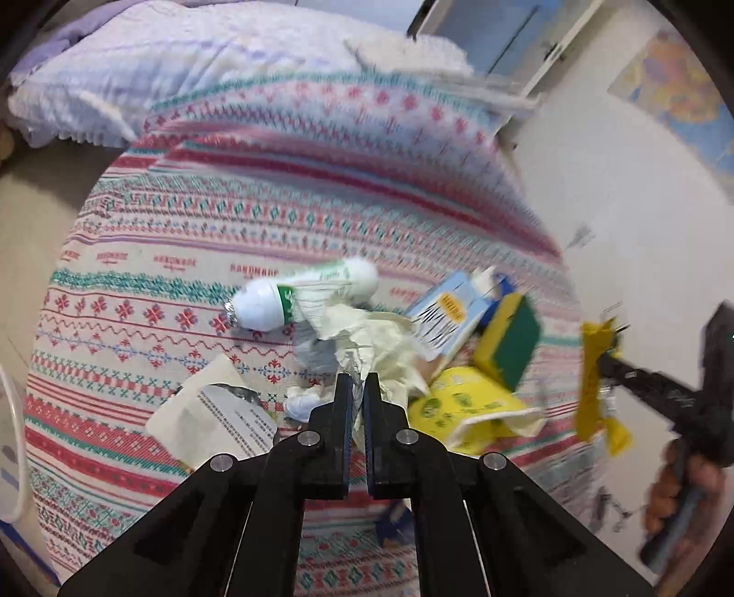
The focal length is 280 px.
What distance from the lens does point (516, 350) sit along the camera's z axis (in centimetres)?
21.4

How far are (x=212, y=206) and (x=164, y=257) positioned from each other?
0.062 metres

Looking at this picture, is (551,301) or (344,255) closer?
(344,255)

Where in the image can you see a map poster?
[678, 87]

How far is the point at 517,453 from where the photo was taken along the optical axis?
21.1 centimetres

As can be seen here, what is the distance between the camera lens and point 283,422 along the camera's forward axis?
6.32 inches

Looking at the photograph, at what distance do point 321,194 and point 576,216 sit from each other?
1.044 meters

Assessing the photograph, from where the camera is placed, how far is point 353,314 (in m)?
0.157

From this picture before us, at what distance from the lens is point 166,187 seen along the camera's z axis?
7.76 inches

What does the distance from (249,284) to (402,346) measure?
0.317ft

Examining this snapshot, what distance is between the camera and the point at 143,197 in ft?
0.604

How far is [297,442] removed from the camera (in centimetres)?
7.4

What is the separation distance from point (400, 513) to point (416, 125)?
0.283 meters

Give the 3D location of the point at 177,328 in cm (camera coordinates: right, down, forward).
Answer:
(-12.1, 1.2, 15.9)

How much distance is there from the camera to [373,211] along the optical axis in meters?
0.263

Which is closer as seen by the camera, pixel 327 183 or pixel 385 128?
pixel 385 128

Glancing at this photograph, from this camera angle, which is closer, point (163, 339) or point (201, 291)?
point (163, 339)

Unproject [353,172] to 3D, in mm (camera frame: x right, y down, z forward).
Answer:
(-6, -133, 251)
